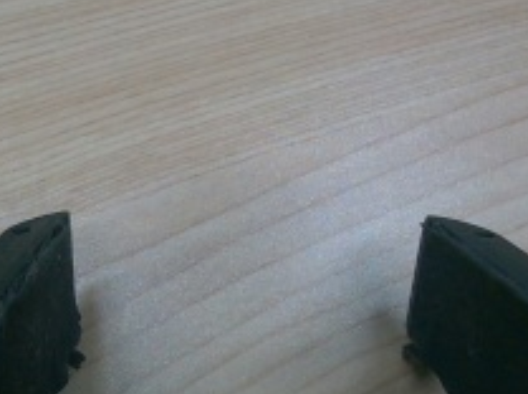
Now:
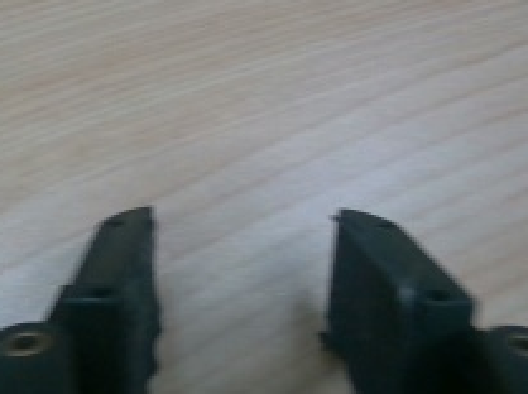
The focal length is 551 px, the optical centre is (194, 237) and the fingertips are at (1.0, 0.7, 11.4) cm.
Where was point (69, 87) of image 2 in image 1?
[121, 100]
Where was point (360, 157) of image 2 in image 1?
[424, 178]
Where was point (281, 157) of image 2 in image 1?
[343, 177]
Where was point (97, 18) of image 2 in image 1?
[147, 31]
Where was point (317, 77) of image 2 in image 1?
[377, 93]
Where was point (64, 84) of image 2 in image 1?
[114, 98]
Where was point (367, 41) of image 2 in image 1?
[429, 57]
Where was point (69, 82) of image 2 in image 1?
[122, 94]
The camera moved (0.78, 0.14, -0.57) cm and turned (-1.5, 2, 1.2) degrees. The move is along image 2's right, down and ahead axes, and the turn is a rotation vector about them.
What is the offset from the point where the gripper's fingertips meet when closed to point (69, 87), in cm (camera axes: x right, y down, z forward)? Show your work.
Same point in image 1: (121, 100)
Lens distortion: small
Corrected for the turn = (121, 100) rotated by (1.5, -2, -1.2) degrees = (98, 86)
Parallax in x = 98 - 69 = 29 px
Pixels from centre = 98 - 194 = -96 px
Depth = (focal length * move right - pixels from centre * move ahead) / parallax = (551 * 0.78 - (-96) * (-0.57)) / 29 = (429.78 - 54.72) / 29 = 375.06 / 29 = 12.9 cm
Right of the camera = (x - centre x) * depth / focal length = (69 - 194) * 12.9 / 551 = -2.9 cm
Down from the camera = (y - centre y) * depth / focal length = (87 - 237) * 12.9 / 551 = -3.5 cm
Offset = (right, down, depth) - fingertips = (-2.9, -3.5, 12.9) - (1.0, 0.7, 11.4) = (-3.9, -4.2, 1.5) cm
Would the fingertips close on that exact spot? no
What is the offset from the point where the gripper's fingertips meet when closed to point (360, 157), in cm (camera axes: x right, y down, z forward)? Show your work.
Same point in image 1: (424, 178)
Lens distortion: small
Corrected for the turn = (424, 178) rotated by (1.5, -2, -1.2) degrees = (401, 160)
Parallax in x = 401 - 360 = 41 px
Pixels from centre = 401 - 194 = 207 px
Depth = (focal length * move right - pixels from centre * move ahead) / parallax = (551 * 0.78 - 207 * (-0.57)) / 41 = (429.78 - (-117.99)) / 41 = 547.77 / 41 = 13.4 cm
Right of the camera = (x - centre x) * depth / focal length = (360 - 194) * 13.4 / 551 = 4.0 cm
Down from the camera = (y - centre y) * depth / focal length = (157 - 237) * 13.4 / 551 = -1.9 cm
Offset = (right, down, depth) - fingertips = (4.0, -1.9, 13.4) - (1.0, 0.7, 11.4) = (3.0, -2.6, 2.0) cm
Would the fingertips close on that exact spot? no
